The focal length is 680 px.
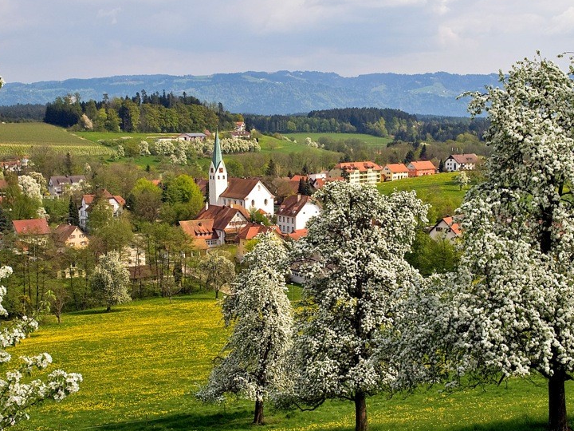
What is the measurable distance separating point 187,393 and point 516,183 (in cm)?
3907

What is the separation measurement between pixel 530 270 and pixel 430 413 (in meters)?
19.4

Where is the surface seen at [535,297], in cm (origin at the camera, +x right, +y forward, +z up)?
(722, 1936, -238)

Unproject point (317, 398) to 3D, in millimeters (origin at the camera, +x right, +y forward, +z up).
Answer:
(1358, 29338, -8051)

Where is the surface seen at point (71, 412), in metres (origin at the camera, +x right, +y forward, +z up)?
(-16.57, 51.67, -15.13)

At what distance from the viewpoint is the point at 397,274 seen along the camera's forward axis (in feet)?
95.4

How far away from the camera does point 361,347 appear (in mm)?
28966

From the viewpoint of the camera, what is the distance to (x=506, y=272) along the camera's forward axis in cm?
1966

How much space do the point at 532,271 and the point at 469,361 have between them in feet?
10.7

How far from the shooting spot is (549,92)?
22.4m

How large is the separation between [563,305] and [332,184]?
506 inches

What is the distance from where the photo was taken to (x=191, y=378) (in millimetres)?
60525

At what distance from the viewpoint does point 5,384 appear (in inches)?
446

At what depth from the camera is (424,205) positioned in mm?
29908

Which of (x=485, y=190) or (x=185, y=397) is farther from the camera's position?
(x=185, y=397)

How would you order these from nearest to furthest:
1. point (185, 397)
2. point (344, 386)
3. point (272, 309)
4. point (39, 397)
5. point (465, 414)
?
point (39, 397) → point (344, 386) → point (465, 414) → point (272, 309) → point (185, 397)

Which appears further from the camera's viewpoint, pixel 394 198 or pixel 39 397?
pixel 394 198

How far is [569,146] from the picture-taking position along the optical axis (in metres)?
21.1

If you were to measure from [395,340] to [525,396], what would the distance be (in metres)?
20.3

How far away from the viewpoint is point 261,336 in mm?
41245

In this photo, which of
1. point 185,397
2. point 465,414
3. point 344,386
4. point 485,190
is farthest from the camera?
point 185,397

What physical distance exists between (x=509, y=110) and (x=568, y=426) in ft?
35.7
